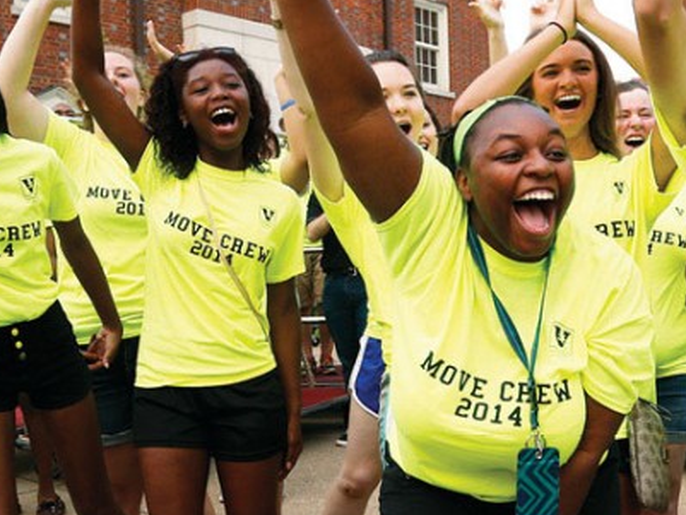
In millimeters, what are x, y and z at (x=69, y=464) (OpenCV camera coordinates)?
(-875, 678, 3468)

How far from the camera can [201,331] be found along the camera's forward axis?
329 cm

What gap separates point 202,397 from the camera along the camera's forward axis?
324 cm

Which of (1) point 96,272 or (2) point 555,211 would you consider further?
(1) point 96,272

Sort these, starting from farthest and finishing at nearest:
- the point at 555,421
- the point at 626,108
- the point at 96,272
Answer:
the point at 626,108 → the point at 96,272 → the point at 555,421

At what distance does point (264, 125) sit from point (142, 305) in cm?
94

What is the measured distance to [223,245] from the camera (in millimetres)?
3330

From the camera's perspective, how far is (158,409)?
10.6 feet

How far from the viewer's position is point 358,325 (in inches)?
227

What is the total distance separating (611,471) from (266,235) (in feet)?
4.99

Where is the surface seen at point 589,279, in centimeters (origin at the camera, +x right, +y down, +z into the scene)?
(52, 5, 215)

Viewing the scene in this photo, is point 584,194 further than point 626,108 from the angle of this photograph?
No

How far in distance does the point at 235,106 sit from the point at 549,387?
170 cm

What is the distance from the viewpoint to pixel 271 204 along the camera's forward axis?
3.47 metres

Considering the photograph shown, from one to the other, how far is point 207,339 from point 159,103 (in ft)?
2.57

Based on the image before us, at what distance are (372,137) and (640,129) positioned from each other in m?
2.84

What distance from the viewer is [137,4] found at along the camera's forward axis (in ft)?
51.3

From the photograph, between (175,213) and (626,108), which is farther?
(626,108)

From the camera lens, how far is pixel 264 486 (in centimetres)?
327

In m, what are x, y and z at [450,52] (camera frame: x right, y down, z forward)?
(2.12, -3.93, 20.15)

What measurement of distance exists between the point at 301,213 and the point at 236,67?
51cm

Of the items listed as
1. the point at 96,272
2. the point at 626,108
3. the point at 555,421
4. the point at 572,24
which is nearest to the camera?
the point at 555,421

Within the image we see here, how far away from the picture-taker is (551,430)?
2.01 meters
